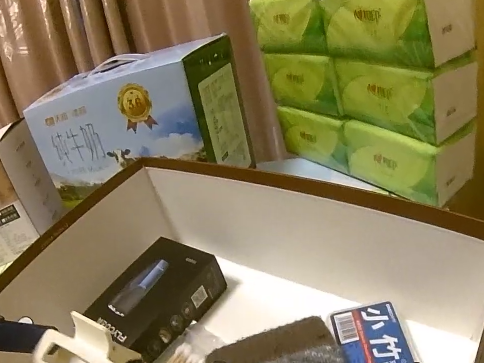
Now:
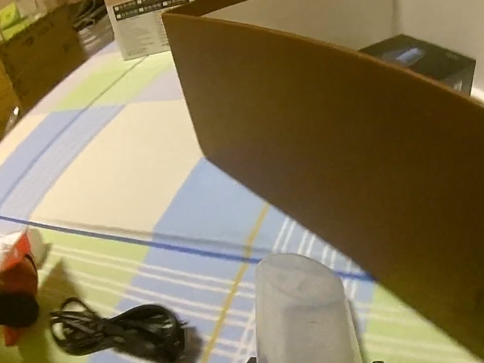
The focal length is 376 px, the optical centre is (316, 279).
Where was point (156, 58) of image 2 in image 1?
hidden
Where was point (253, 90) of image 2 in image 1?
out of view
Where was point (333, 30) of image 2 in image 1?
[99, 261]
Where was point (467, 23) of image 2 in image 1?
[212, 210]
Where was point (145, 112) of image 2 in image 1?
hidden
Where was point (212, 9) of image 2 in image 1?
out of view
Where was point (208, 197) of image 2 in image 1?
out of view
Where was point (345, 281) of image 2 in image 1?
out of view
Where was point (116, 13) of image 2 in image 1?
out of view
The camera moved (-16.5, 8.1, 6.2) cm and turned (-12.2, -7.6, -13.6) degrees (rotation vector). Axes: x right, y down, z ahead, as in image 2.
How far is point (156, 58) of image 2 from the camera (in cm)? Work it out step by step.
Match in image 1: hidden, so can't triangulate
Depth by eye ~ 40.5 cm
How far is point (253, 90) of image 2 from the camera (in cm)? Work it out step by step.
Match in image 1: out of view, so can't triangulate
Depth by eye ~ 16.0 cm
